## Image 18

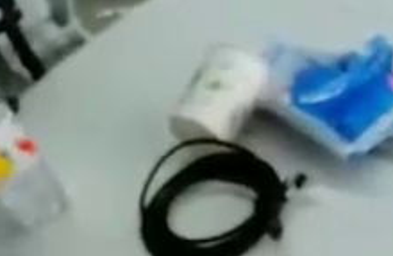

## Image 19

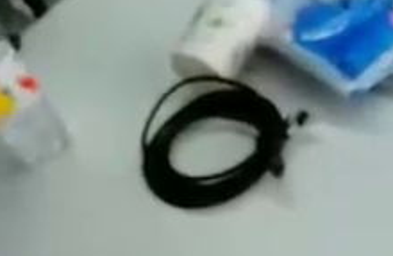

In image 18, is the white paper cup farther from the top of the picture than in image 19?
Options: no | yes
yes
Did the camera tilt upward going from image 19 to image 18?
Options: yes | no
yes
